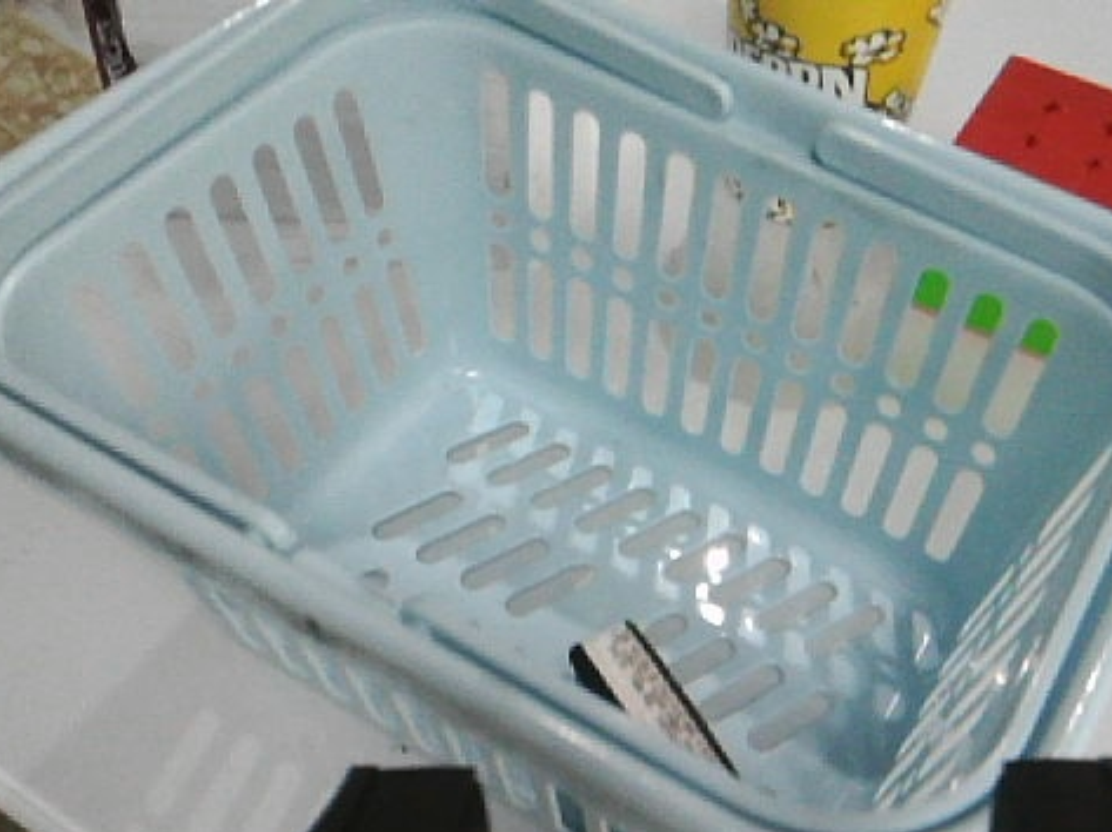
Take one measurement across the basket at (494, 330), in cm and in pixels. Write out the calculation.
Real size: about 24.4 cm
Opposite edges: (402, 737), (715, 55)
Size in pixels = sqrt((715 - 402)^2 + (737 - 55)^2) = 750 px
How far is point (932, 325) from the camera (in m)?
0.39
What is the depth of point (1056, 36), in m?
0.71
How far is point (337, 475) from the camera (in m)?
0.48
